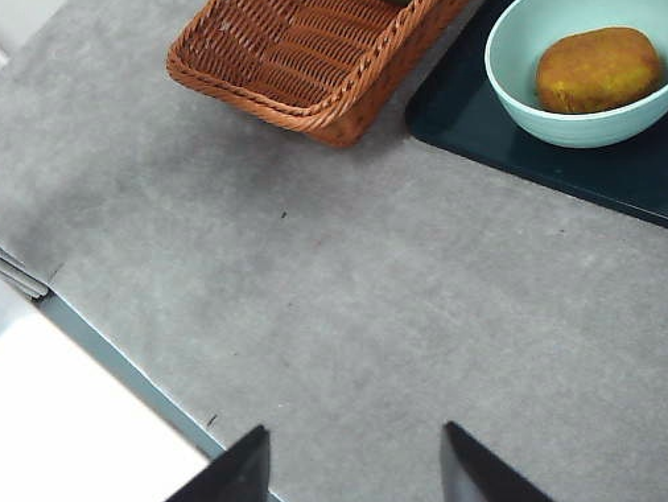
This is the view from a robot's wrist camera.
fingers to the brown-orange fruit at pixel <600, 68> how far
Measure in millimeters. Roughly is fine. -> 305 mm
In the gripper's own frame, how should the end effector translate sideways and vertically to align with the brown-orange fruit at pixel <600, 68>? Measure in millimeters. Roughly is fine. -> 140 mm right / 72 mm up
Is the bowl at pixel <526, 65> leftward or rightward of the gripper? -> Right
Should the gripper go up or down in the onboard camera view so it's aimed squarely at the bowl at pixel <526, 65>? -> Up
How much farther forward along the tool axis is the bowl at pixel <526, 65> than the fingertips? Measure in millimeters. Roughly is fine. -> 311 mm
